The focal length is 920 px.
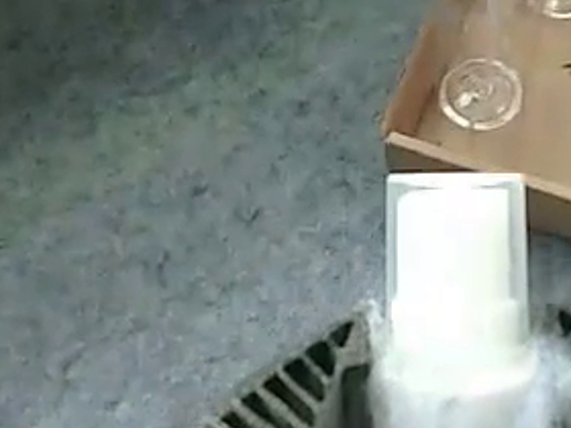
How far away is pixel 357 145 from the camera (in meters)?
0.401

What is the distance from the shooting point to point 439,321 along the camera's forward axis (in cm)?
11.1

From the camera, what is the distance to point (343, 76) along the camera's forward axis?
416 millimetres

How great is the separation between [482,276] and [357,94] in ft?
1.009

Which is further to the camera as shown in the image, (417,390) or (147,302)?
(147,302)

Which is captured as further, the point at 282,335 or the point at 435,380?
the point at 282,335

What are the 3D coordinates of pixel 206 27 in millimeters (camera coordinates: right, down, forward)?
(-36, -87, 437)

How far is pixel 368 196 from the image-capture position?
390 millimetres

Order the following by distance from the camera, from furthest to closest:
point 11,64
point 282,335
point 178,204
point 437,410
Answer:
1. point 11,64
2. point 178,204
3. point 282,335
4. point 437,410

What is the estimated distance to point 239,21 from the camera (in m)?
0.436

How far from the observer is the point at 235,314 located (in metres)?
0.379

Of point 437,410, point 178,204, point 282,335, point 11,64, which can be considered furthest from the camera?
point 11,64

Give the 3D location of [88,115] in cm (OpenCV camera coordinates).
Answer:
(-8.6, -4.4, 42.7)

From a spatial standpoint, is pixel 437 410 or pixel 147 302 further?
pixel 147 302

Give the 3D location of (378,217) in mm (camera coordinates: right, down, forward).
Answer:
(39, 1, 386)

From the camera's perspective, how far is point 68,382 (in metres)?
0.378

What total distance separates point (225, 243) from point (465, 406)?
0.945 feet

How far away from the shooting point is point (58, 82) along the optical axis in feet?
1.430

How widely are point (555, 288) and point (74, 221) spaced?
0.203 metres

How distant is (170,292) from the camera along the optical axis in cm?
38.7

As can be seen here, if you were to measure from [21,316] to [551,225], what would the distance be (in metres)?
0.216

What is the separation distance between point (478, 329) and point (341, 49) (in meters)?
0.324

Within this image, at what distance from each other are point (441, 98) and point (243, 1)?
10.8 cm
